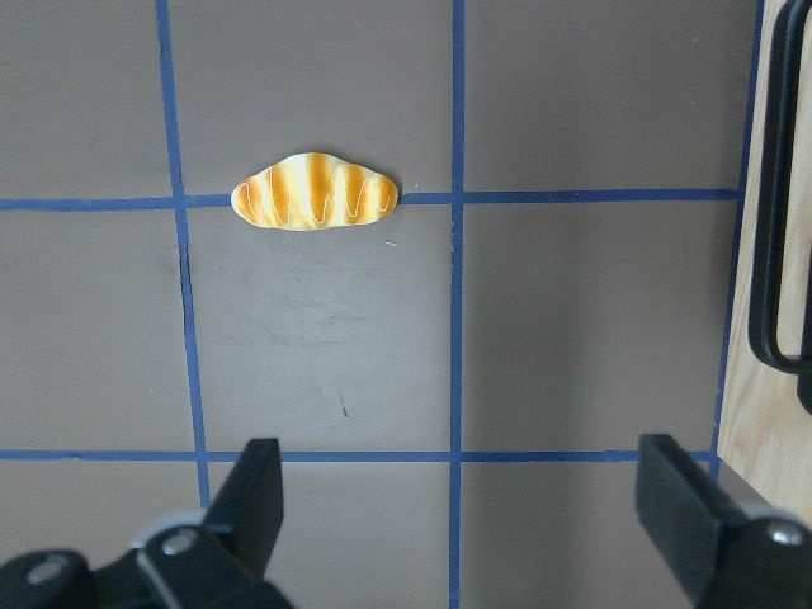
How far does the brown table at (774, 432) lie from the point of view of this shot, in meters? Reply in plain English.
The camera sees the brown table at (774, 432) at a depth of 0.439 m.

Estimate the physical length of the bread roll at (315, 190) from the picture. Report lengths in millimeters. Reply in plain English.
Measured end to end, the bread roll at (315, 190) is approximately 135 mm.

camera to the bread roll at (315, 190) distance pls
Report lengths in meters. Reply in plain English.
The bread roll at (315, 190) sits 0.473 m from the camera.

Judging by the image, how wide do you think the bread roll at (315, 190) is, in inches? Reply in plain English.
The width of the bread roll at (315, 190) is 2.4 in.

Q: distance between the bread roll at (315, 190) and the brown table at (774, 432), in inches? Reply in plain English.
The direct distance between the bread roll at (315, 190) and the brown table at (774, 432) works out to 15.5 in.

